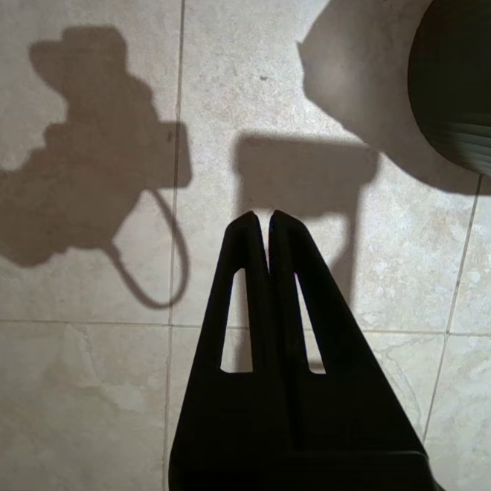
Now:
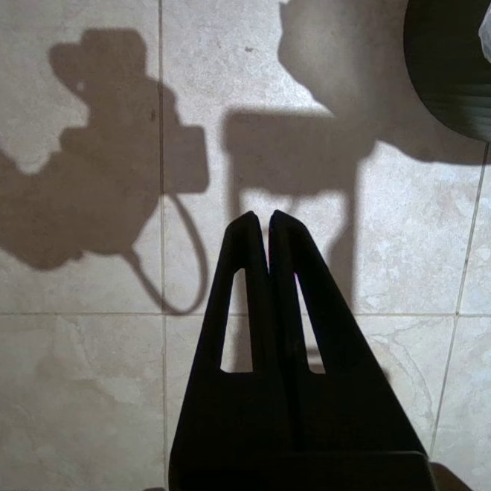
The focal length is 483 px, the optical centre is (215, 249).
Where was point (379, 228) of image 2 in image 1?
[378, 249]
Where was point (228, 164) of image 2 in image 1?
[238, 184]
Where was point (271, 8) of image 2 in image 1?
[285, 41]
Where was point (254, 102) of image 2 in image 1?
[266, 127]
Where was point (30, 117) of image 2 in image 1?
[52, 133]
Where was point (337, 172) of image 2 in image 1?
[340, 195]
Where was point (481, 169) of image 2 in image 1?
[474, 199]
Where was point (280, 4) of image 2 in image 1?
[298, 43]
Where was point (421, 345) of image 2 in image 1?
[413, 361]
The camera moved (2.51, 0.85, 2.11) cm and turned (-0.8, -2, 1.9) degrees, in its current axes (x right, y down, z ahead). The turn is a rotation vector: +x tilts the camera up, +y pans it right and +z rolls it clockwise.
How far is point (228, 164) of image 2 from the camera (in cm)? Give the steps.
Same point in image 1: (238, 184)
Lens distortion: small
Without the rotation = (238, 184) rotated by (0.8, 2, -1.9) degrees = (253, 176)
Disparity in x = 253 − 228 = 25 px
Pixels from centre = 253 − 215 = 38 px
Depth = (focal length × move right − pixels from centre × move ahead) / disparity = (483 × 2.51 − 38 × 2.11) / 25 = (1212.33 − 80.18) / 25 = 1132.15 / 25 = 45.3 cm
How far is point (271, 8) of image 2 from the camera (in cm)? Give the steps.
Same point in image 1: (285, 41)
Lens distortion: small
Without the rotation = (285, 41) rotated by (0.8, 2, -1.9) degrees = (296, 29)
Disparity in x = 296 − 271 = 25 px
Pixels from centre = 296 − 215 = 81 px
Depth = (focal length × move right − pixels from centre × move ahead) / disparity = (483 × 2.51 − 81 × 2.11) / 25 = (1212.33 − 170.91) / 25 = 1041.42 / 25 = 41.7 cm
